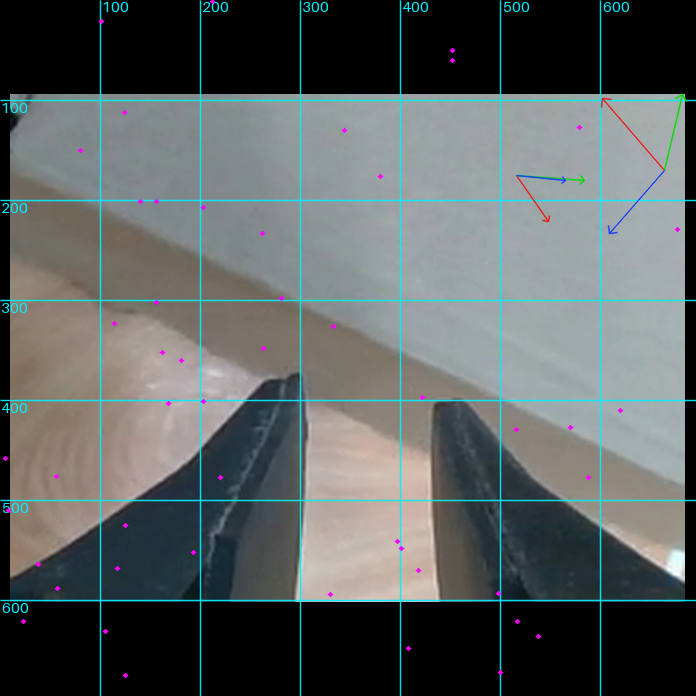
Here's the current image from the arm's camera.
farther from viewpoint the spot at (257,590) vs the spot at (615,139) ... the spot at (615,139)
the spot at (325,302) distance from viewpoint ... 6 in
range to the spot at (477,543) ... 4 in
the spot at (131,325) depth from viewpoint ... 8 in
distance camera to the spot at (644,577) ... 3 in
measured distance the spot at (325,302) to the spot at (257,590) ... 3 in
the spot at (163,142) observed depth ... 6 in
